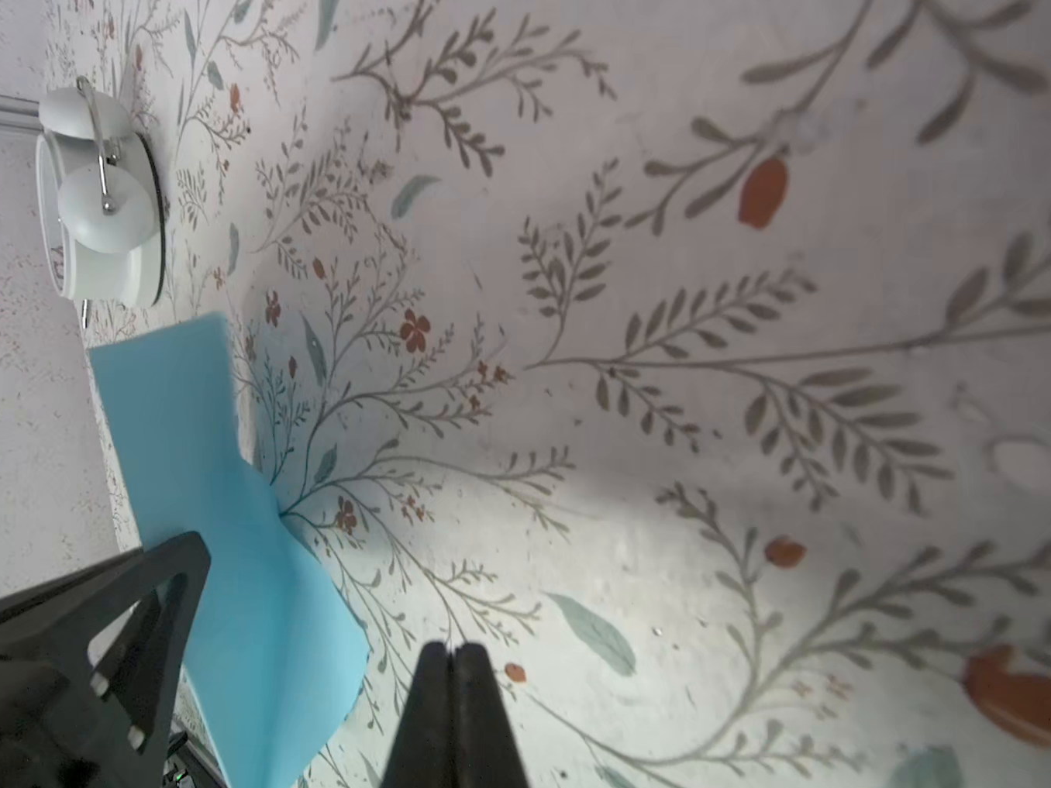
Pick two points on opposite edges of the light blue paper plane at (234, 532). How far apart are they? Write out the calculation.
Actual size ≈ 18.2 cm
Opposite edges: (165, 329), (311, 758)
Size in pixels = √((311 − 165)² + (758 − 329)²) = 453 px
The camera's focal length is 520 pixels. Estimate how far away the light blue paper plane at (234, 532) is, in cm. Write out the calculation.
Distance from the camera = focal length × actual size / size in pixels = 520 × 18.2 / 453 = 20.9 cm
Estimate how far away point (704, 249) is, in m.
0.099
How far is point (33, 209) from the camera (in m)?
0.717
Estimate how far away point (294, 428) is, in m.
0.239
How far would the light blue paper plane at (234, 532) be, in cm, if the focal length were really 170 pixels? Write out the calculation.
Distance from the camera = focal length × actual size / size in pixels = 170 × 18.2 / 453 = 6.8 cm
